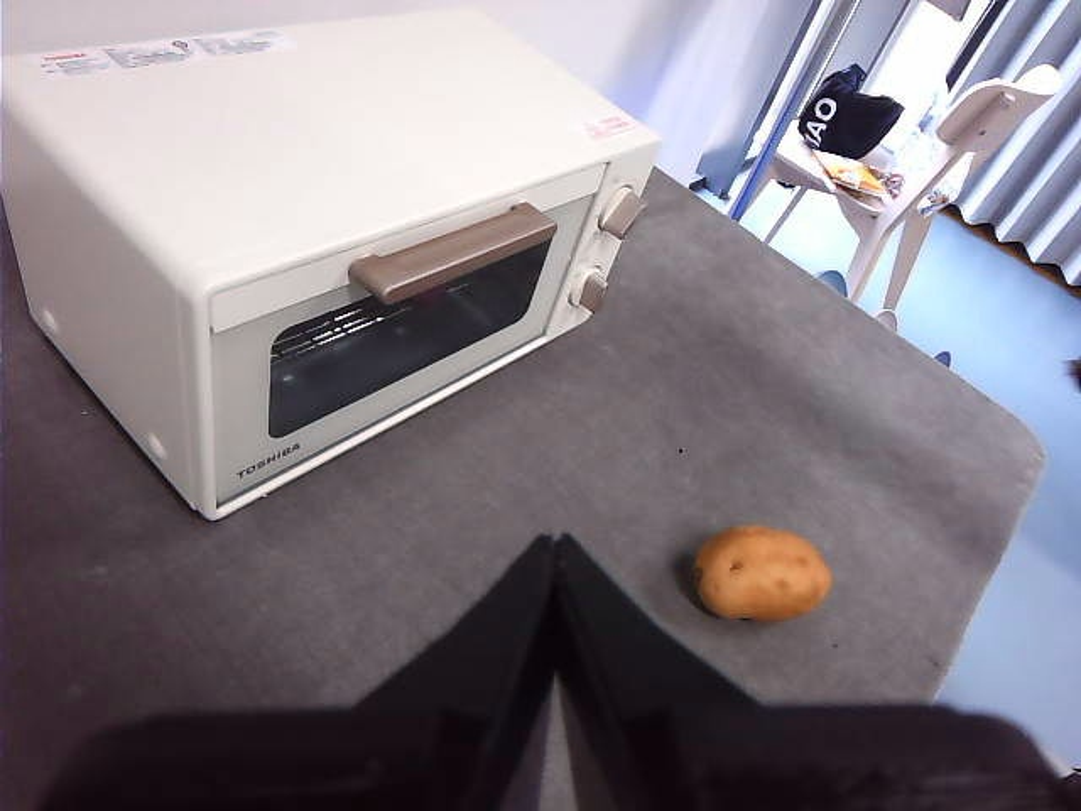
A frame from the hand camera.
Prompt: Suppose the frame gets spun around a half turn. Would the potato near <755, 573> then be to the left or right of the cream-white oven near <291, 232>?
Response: left

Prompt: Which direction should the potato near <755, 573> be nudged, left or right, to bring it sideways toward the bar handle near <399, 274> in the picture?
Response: left

